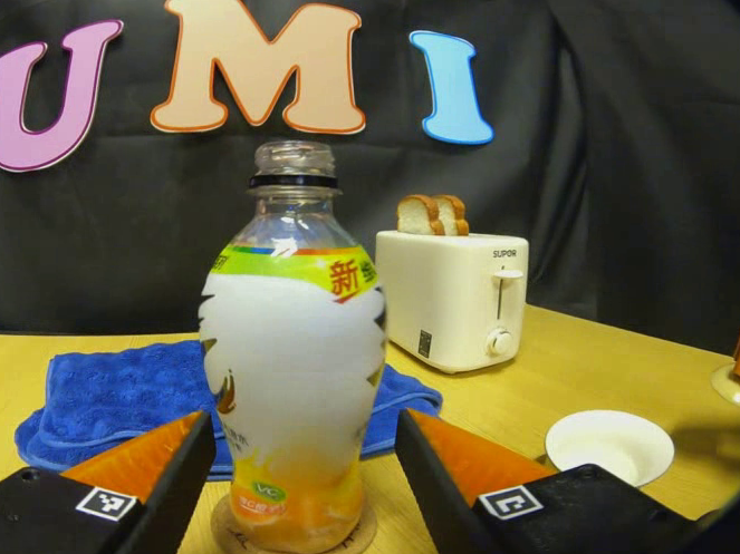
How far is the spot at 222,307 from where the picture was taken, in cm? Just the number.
9.2
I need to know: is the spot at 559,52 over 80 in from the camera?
no
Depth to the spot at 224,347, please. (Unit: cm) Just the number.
9.2
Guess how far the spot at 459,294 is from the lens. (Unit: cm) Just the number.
40.2
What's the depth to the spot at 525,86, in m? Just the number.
0.807
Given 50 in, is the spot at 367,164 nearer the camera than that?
yes
